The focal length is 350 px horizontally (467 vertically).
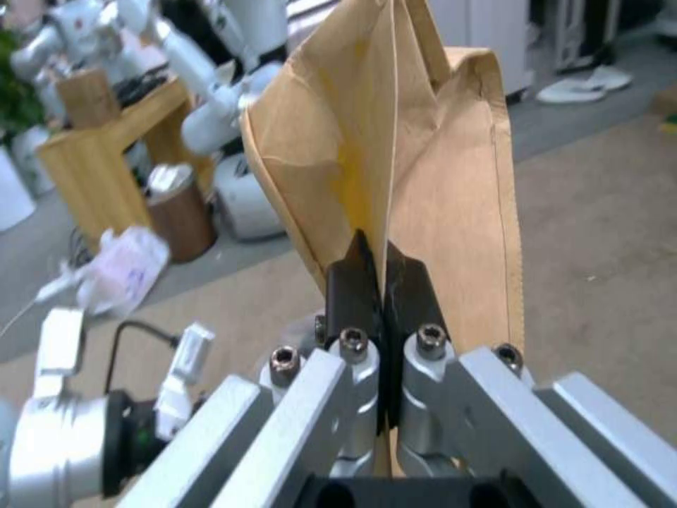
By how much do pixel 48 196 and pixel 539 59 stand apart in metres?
4.267

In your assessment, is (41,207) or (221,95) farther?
(41,207)

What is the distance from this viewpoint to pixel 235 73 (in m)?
1.504

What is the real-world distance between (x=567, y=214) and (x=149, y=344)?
57.12 inches

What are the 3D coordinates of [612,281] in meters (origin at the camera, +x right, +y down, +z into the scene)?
(0.707, 0.051, 0.881)

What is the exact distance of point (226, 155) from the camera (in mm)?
1587

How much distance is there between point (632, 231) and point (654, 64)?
1.111 m

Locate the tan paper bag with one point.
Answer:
(437,190)

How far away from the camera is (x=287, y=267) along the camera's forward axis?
4.378 feet

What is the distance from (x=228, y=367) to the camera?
104.3 cm

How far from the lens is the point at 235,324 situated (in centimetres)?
118.3

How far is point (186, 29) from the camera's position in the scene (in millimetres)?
1397

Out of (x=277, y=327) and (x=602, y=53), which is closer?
(x=277, y=327)

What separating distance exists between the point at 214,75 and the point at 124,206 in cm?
67.1

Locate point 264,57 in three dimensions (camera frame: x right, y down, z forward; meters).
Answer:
(-0.305, -0.611, 1.425)

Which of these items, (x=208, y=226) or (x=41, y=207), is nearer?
(x=208, y=226)

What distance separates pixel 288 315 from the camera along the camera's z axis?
1132 millimetres

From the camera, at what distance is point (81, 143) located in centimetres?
146.1
